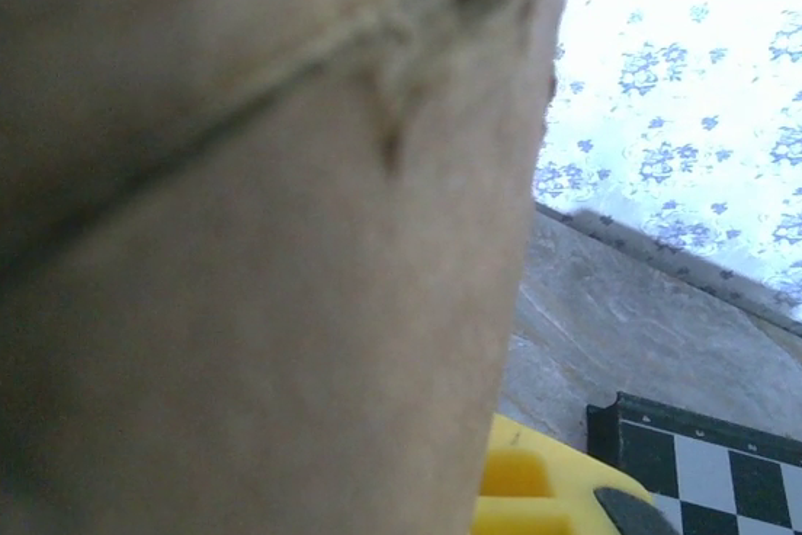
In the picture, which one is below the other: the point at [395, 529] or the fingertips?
In the picture, the point at [395, 529] is below the fingertips.
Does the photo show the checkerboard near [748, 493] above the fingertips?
No.
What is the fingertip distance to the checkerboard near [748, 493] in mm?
Looks like 387 mm.
